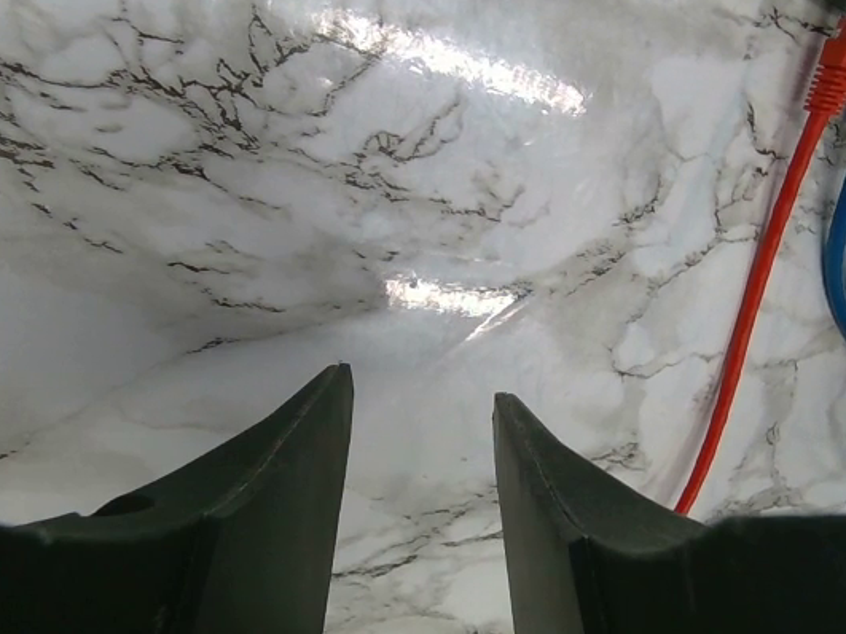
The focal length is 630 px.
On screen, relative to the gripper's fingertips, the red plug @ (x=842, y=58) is higher.
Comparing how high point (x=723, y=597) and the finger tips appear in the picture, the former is lower.
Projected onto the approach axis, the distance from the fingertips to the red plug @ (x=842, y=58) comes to 107 millimeters.
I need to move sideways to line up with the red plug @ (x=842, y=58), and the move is 130 millimeters right.
